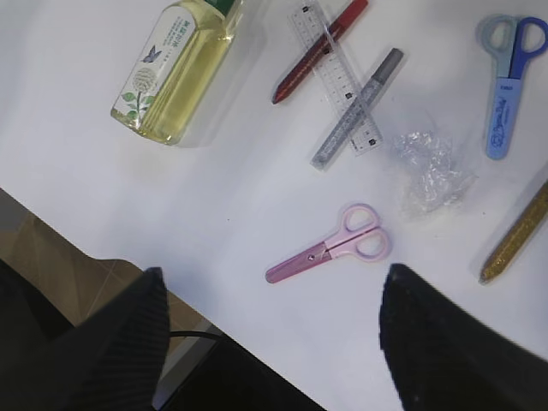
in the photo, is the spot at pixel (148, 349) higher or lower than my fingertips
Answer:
lower
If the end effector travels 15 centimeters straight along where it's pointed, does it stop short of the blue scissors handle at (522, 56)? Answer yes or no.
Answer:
yes
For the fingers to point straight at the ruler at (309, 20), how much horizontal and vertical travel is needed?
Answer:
4.5 centimeters to the right; 5.2 centimeters up
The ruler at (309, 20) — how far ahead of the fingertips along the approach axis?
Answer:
approx. 35.2 centimeters
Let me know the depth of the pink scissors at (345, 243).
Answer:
approx. 39.1 centimeters
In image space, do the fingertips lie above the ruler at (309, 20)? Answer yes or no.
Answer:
no
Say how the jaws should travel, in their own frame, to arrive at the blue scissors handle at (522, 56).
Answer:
21.8 centimeters to the right; 2.7 centimeters up; 26.7 centimeters forward
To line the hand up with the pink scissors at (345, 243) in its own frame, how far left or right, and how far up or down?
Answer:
7.2 centimeters to the right; 13.5 centimeters down
